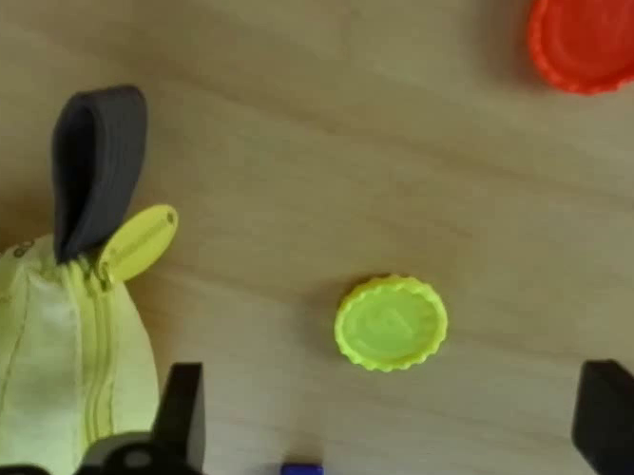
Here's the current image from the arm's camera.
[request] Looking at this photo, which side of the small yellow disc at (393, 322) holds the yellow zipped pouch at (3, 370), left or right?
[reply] left
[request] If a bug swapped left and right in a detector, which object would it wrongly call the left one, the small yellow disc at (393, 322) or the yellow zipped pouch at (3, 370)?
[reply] the small yellow disc
